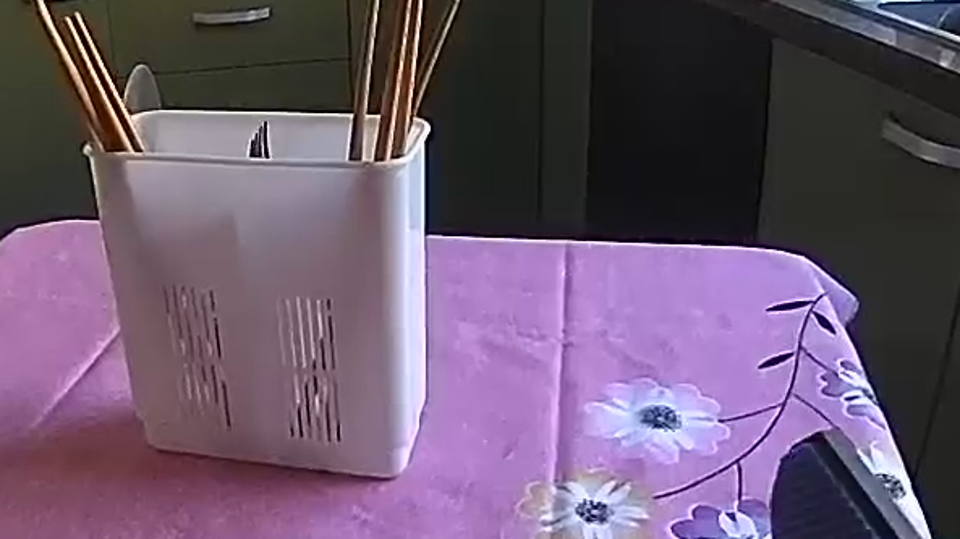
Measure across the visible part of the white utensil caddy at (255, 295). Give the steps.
Real size ≈ 16.4 cm
Opposite edges: (255, 461), (257, 111)
Size in the image = √((257 − 255)² + (461 − 111)²) = 350 px
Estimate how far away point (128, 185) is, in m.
0.42
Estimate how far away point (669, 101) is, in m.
1.46
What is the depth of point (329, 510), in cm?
43.1
